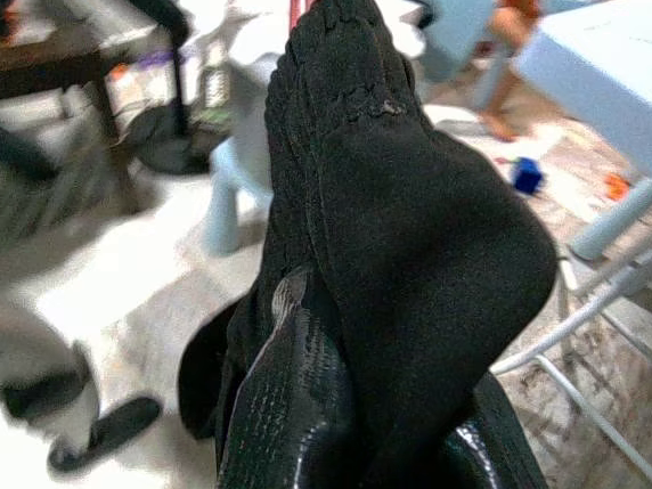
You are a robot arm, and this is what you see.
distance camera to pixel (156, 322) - 0.96m
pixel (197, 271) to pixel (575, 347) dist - 0.88m
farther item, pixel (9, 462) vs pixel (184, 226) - Pixel (184, 226)
